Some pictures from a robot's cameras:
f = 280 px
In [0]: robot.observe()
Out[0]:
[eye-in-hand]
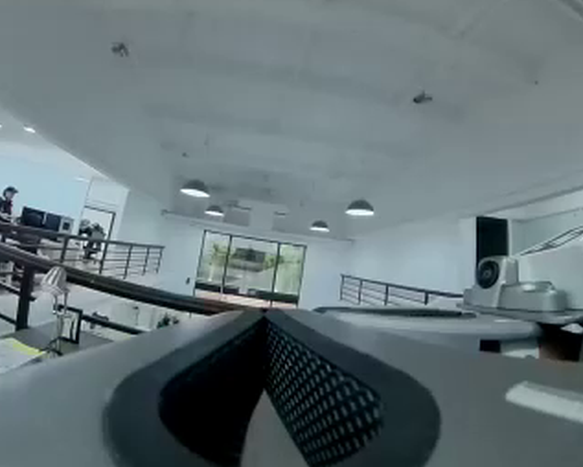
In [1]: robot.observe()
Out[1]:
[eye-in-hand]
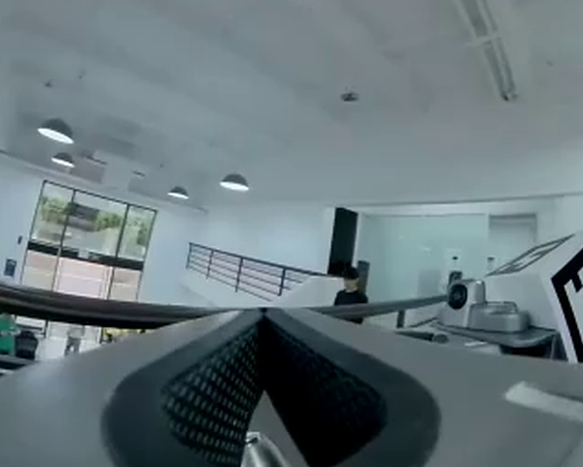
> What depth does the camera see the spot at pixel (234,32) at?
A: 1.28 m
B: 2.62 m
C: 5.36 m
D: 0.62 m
B: 2.62 m
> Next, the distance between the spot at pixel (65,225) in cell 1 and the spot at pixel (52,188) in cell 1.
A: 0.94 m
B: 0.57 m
A: 0.94 m
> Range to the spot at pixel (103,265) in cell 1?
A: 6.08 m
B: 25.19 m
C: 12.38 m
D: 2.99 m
A: 6.08 m
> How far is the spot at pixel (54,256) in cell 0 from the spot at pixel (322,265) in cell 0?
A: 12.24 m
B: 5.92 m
B: 5.92 m
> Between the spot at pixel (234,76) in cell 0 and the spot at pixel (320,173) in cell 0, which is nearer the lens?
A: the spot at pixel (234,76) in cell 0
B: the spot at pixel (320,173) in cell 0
A: the spot at pixel (234,76) in cell 0
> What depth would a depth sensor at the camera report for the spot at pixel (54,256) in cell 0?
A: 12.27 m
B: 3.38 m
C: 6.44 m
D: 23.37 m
B: 3.38 m
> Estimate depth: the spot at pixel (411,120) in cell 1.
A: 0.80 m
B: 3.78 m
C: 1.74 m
B: 3.78 m
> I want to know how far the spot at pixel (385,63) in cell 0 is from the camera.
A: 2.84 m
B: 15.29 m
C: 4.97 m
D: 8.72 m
A: 2.84 m
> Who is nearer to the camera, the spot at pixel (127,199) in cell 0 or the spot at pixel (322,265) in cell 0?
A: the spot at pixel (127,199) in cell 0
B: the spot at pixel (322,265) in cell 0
A: the spot at pixel (127,199) in cell 0
